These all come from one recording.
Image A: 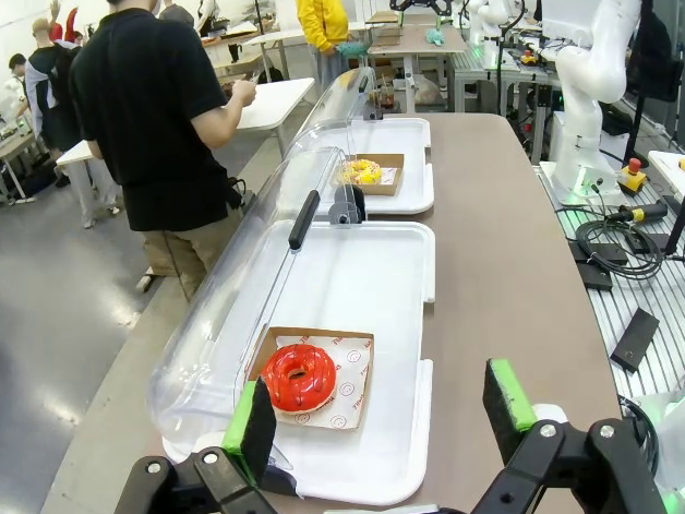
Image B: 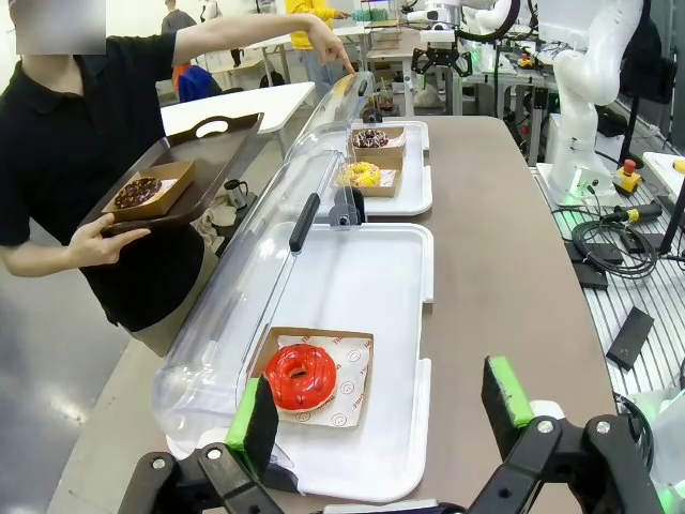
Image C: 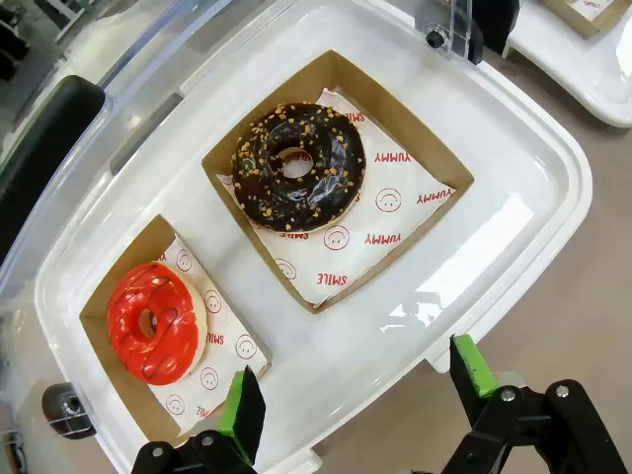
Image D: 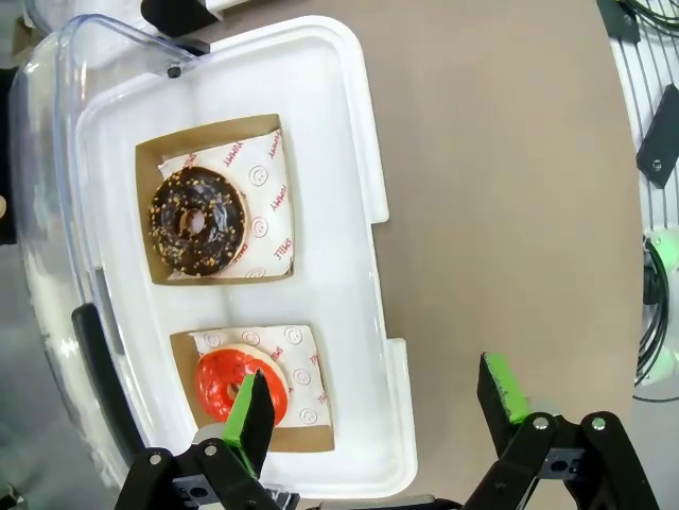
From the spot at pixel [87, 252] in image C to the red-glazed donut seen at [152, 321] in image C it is 118 mm.
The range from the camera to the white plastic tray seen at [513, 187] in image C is 219 mm.
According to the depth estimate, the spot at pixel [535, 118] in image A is 2385 mm from the camera.
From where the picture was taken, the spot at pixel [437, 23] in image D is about 281 mm away.
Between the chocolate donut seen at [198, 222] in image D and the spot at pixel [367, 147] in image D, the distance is 153 mm.
